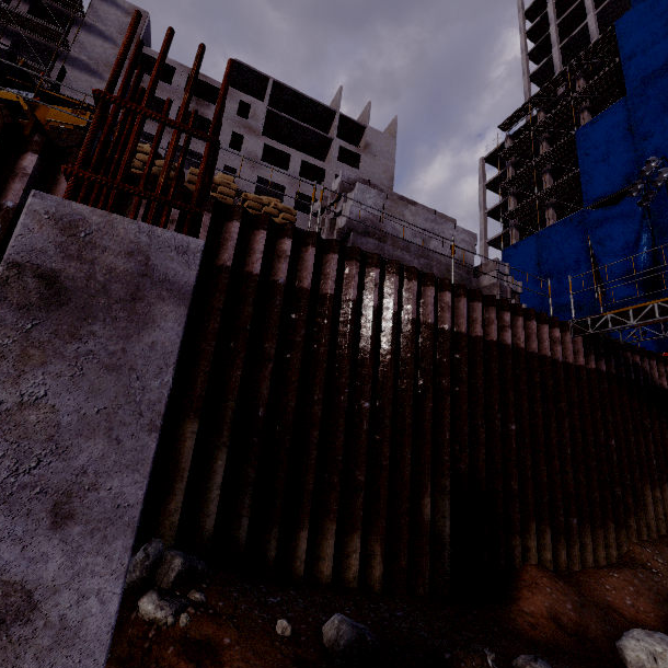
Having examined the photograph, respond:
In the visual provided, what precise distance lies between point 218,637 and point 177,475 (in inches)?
91.7

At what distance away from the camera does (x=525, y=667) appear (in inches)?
167

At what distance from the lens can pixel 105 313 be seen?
4.24 ft

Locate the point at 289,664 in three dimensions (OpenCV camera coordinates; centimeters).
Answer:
(-40, 302, 323)

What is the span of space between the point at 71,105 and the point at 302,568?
1128cm

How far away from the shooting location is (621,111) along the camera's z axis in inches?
1076

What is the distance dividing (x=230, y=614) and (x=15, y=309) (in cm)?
401

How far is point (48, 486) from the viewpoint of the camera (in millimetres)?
1121

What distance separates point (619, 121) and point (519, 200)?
39.2 feet

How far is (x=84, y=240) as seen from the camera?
1.31 m

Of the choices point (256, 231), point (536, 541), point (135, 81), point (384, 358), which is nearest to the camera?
point (135, 81)

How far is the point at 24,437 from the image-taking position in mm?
1122

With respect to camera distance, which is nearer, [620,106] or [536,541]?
[536,541]

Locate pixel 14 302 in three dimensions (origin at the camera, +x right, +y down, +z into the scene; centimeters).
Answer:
(-107, -11, 118)

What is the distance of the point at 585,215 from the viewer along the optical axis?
92.3ft

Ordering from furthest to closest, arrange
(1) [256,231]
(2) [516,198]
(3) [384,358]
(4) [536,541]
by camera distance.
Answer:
(2) [516,198]
(4) [536,541]
(3) [384,358]
(1) [256,231]

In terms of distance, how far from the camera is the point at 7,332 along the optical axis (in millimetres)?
1160

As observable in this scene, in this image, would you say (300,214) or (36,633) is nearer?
(36,633)

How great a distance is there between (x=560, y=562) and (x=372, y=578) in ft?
16.4

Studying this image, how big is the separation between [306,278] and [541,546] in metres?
7.98

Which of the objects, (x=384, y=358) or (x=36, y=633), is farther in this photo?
(x=384, y=358)

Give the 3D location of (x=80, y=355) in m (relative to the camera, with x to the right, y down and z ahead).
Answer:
(-0.88, 0.07, 1.23)

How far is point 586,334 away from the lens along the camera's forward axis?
9.59 meters
